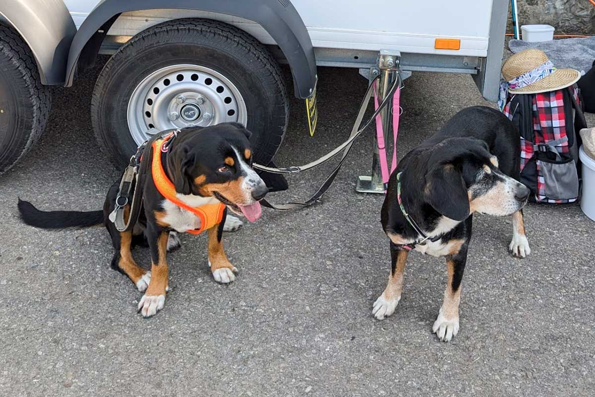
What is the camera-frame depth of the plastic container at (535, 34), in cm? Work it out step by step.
Opposite edges: (521, 32), (554, 32)
Real size across the view ≈ 39.6 cm
Apparent size = 554 - 521 = 33 px
Focal length ≈ 590 px
Distance from the camera = focal length * real size / apparent size = 590 * 39.6 / 33 = 708.0 cm
